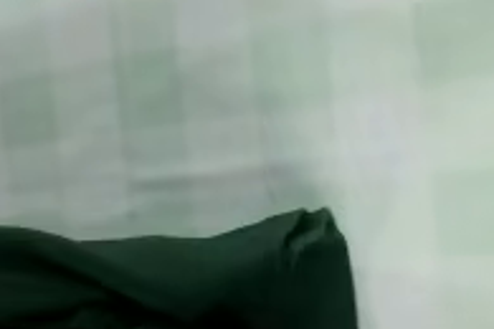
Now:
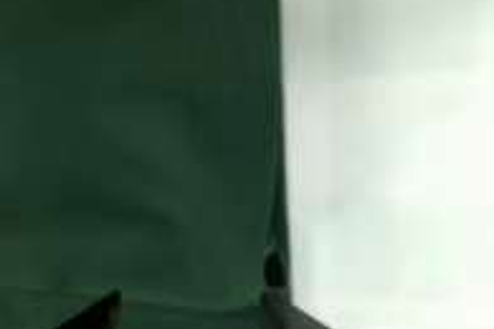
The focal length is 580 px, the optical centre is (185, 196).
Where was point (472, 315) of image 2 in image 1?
out of view
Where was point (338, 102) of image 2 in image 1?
[446, 249]
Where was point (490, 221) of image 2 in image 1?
out of view
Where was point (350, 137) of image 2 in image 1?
[455, 274]
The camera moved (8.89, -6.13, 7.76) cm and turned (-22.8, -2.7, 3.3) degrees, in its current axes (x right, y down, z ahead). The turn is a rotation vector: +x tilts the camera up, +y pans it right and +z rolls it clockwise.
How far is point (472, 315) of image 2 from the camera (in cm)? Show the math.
Match in image 1: out of view, so can't triangulate
Depth by eye ≈ 20.5 cm
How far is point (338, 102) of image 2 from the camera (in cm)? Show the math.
Match in image 1: (446, 249)
Lens distortion: small
Corrected for the turn = (446, 249) rotated by (22.8, 2.7, -3.3) degrees = (490, -7)
Parallax in x = 490 - 338 = 152 px
Pixels from centre = 490 - 185 = 305 px
Depth = (focal length * move right - pixels from centre * move ahead) / parallax = (580 * 8.89 - 305 * 7.76) / 152 = (5156.2 - 2366.8) / 152 = 2789.4 / 152 = 18.4 cm
